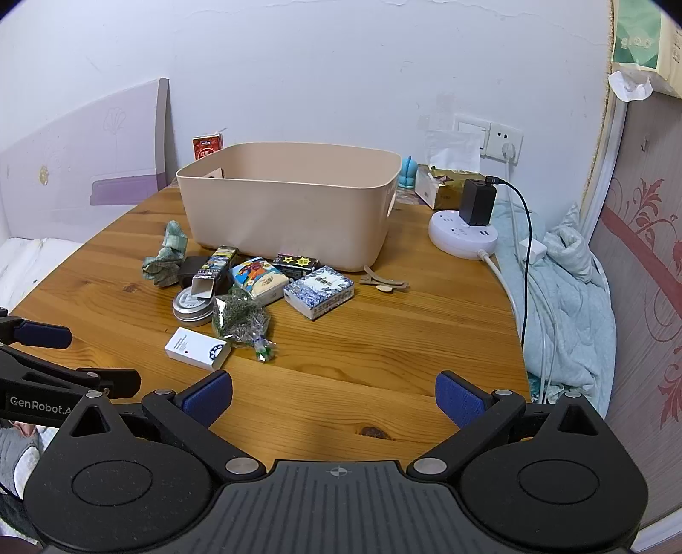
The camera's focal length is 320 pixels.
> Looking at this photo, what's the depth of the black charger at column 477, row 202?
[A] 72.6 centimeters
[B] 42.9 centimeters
B
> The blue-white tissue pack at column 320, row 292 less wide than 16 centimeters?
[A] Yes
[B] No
A
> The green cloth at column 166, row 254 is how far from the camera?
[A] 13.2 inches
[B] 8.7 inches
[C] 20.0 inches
A
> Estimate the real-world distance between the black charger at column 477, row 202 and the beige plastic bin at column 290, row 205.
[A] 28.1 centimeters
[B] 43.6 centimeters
A
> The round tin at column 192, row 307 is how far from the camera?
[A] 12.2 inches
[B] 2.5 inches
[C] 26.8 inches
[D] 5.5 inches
A
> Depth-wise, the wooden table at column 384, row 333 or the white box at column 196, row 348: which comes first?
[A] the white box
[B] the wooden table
A
